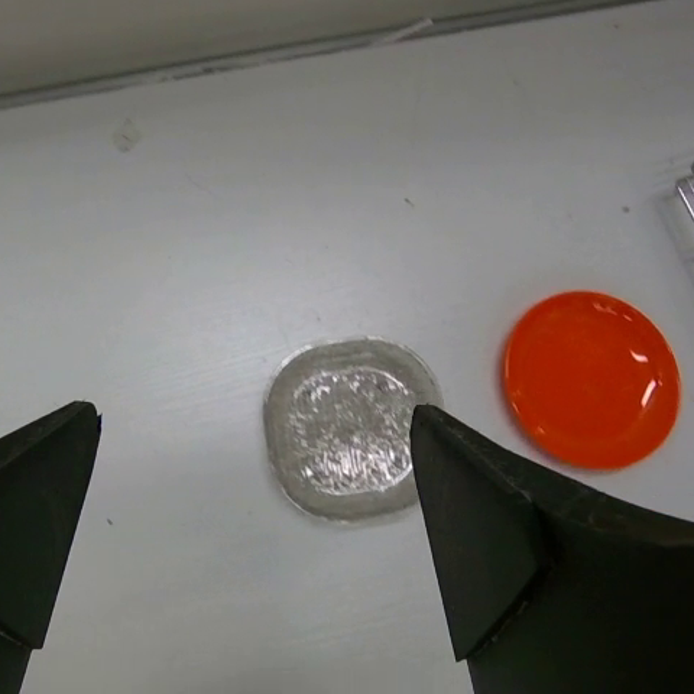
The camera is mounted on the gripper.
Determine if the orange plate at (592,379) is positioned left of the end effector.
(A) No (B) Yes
A
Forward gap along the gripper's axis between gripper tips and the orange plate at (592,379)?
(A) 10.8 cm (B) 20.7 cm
B
